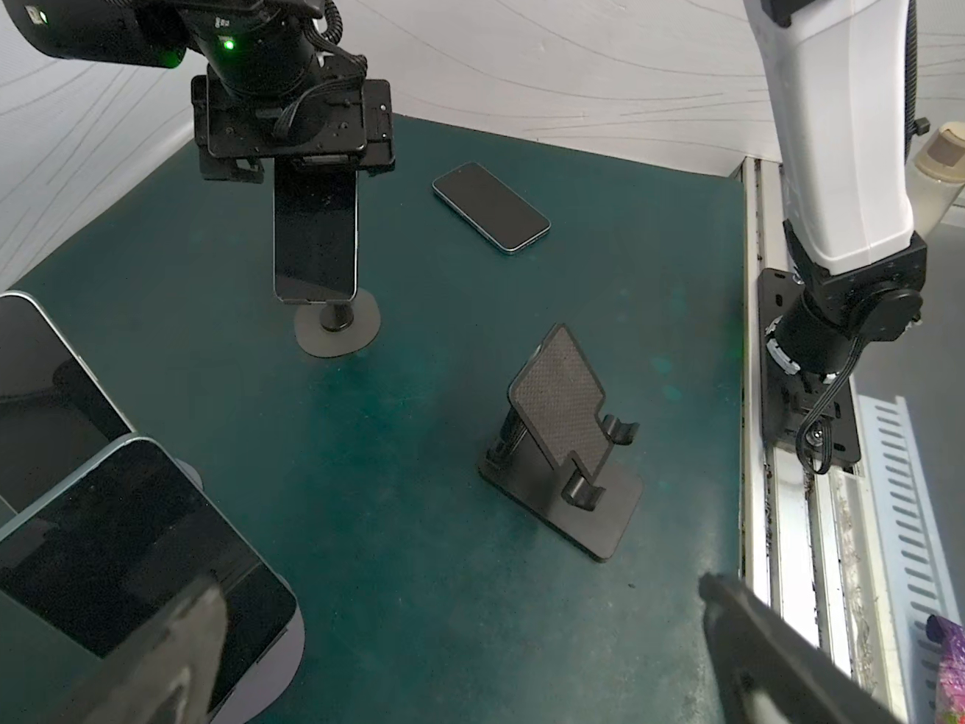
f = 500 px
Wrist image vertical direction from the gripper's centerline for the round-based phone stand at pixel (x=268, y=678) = down
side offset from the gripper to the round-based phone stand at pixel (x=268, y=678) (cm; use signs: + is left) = 12.1
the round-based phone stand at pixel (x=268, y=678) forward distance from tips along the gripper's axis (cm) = 11.9
